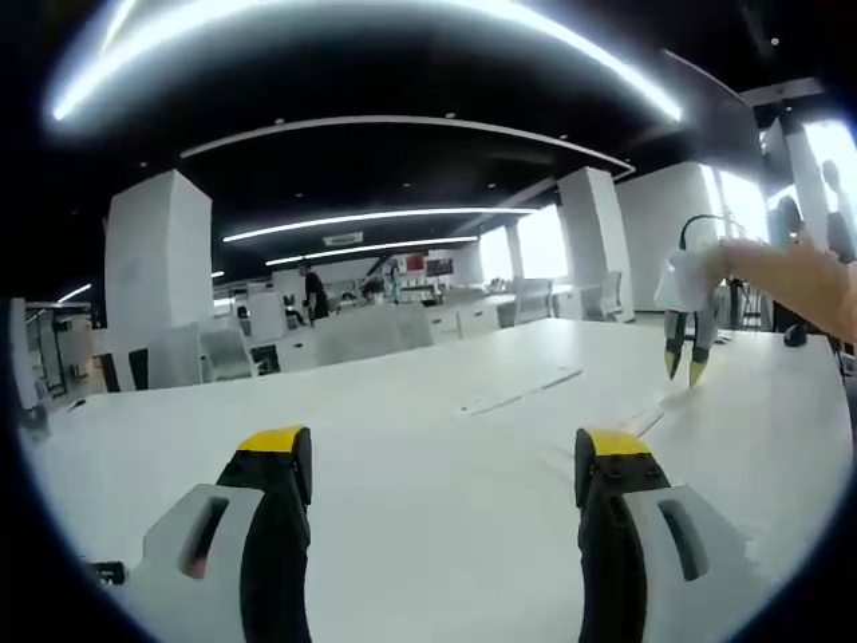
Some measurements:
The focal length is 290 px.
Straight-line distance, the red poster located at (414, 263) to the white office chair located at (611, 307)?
As the crow flies, the red poster located at (414, 263) to the white office chair located at (611, 307) is 324.0 cm.
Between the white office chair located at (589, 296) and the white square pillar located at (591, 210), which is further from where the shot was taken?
Looking at the white square pillar located at (591, 210) and the white office chair located at (589, 296), the one further back is the white square pillar.
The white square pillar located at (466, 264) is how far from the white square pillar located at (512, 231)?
Going straight from the white square pillar located at (512, 231) to the white square pillar located at (466, 264) covers 109.2 cm.
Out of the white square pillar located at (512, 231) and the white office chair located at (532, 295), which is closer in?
Of the white square pillar located at (512, 231) and the white office chair located at (532, 295), the one in front from the camera's view is the white office chair.
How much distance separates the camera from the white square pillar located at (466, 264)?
As far as I can tell, the white square pillar located at (466, 264) is 502.1 cm from the camera.
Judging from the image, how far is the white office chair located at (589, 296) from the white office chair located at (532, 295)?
Going straight from the white office chair located at (589, 296) to the white office chair located at (532, 295) covers 80.8 cm.
